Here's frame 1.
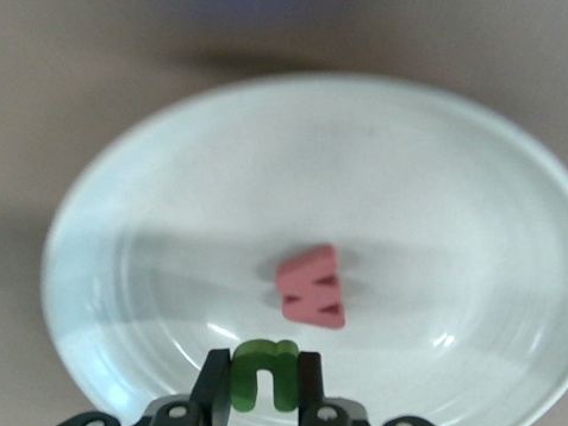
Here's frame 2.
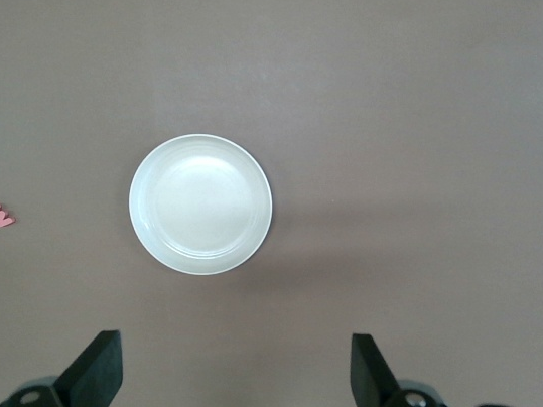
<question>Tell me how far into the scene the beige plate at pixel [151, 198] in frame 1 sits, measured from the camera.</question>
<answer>I'd say 16.2cm.</answer>
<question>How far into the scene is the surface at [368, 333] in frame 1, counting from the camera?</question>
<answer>About 19.3cm.</answer>
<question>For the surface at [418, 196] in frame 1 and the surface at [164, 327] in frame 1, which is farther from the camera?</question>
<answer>The surface at [164, 327] in frame 1 is the farther one.</answer>
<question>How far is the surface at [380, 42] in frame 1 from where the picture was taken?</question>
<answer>Maybe 13.9cm.</answer>
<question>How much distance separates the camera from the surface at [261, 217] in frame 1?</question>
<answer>Depth: 16.8cm.</answer>
